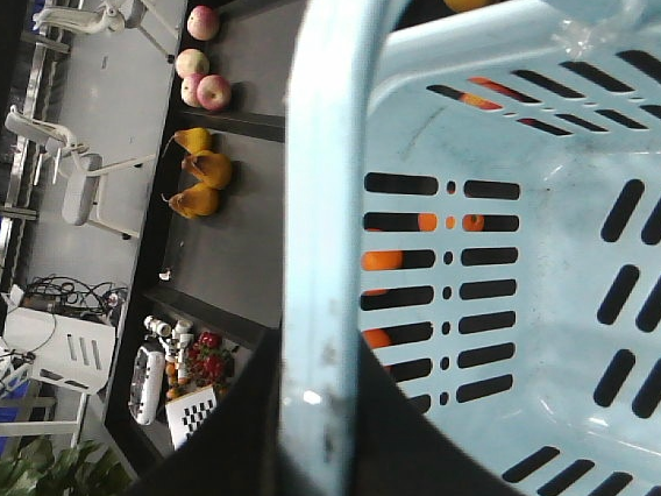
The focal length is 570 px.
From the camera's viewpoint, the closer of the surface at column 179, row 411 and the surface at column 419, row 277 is the surface at column 419, row 277.
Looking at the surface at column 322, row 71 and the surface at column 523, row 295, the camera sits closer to the surface at column 322, row 71.
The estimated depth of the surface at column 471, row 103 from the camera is 246 millimetres.
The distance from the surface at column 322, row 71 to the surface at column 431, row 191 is 205 millimetres.
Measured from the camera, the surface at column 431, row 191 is 280 millimetres away.
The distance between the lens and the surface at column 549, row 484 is 277 millimetres.
